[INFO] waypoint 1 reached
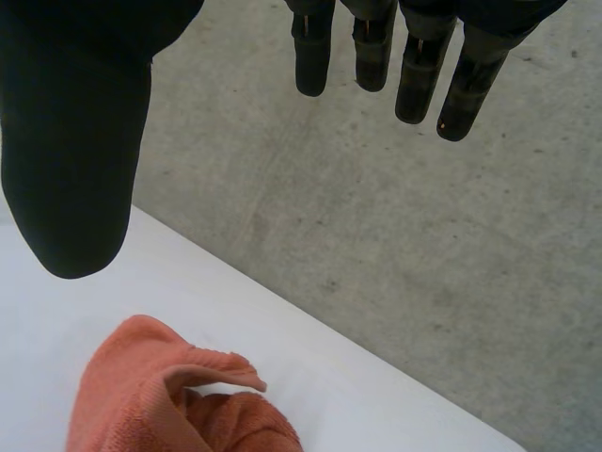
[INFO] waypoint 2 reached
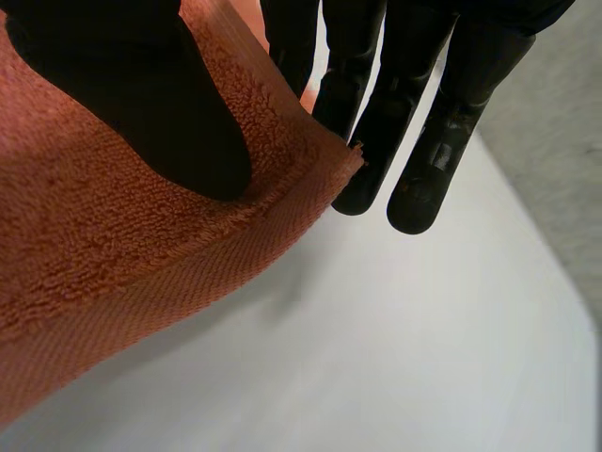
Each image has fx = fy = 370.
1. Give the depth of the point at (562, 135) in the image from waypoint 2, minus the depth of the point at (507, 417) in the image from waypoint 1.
-5.0 inches
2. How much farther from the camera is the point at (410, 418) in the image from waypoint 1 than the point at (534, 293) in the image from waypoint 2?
4.6 inches
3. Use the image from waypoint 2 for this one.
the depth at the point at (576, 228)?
around 21.0 inches
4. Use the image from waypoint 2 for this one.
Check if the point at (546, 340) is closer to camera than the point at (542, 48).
yes
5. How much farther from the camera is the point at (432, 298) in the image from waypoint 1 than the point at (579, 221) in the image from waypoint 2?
5.1 inches
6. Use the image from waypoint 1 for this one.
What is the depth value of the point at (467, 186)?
around 24.7 inches
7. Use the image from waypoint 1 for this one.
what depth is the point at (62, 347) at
around 14.8 inches
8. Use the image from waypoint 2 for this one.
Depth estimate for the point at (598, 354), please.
around 19.3 inches
